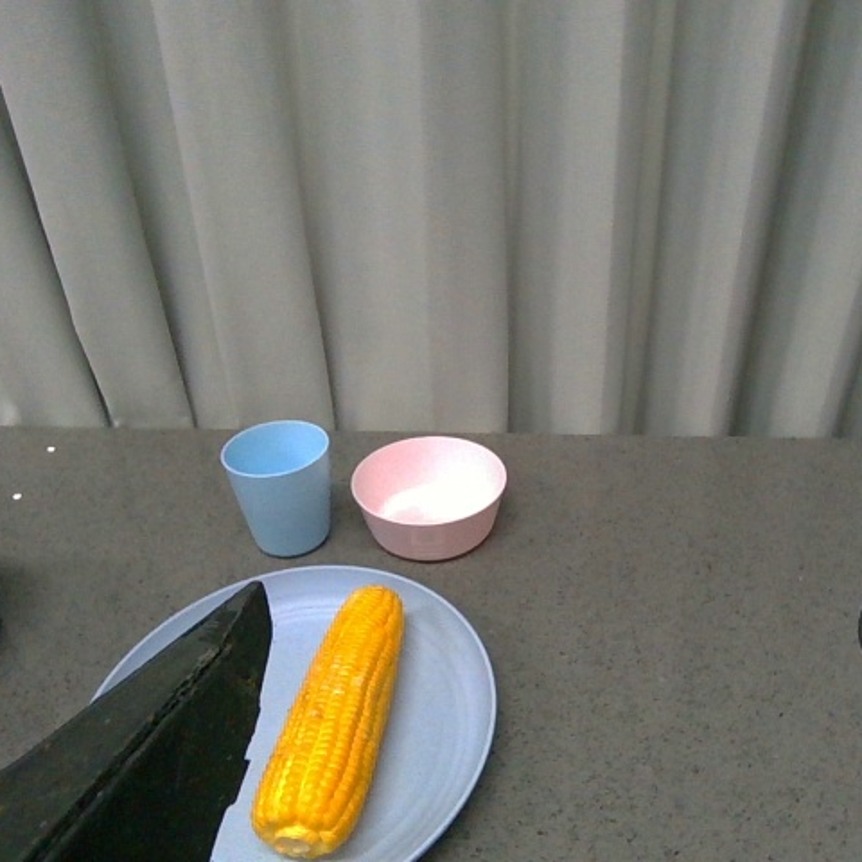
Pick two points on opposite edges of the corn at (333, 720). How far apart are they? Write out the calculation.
Actual span ~ 4.9 cm
Edge pixels: (293, 704), (381, 739)
Apparent span = sqrt((381 - 293)**2 + (739 - 704)**2) = 95 px
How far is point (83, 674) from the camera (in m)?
0.45
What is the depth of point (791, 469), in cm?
64.3
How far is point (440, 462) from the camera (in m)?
0.61
